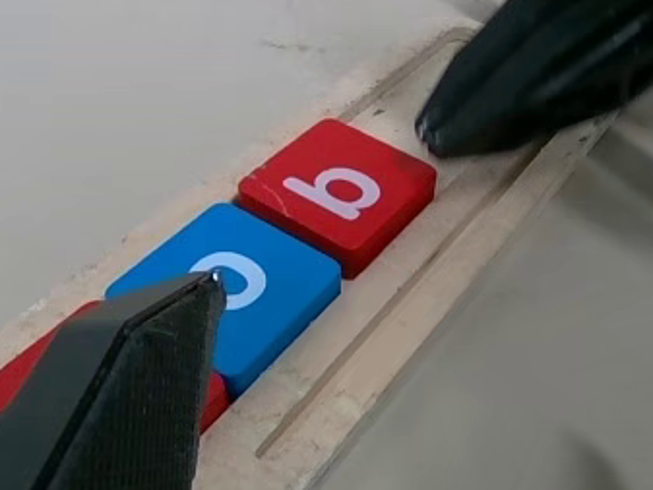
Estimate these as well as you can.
| depth to the wooden tray at <386, 347> | 13.2cm |
| depth to pixel <582, 359> | 13.4cm |
| depth to pixel <214, 487> | 11.3cm |
| depth to pixel <342, 70> | 19.8cm |
| depth to pixel <586, 469> | 11.9cm |
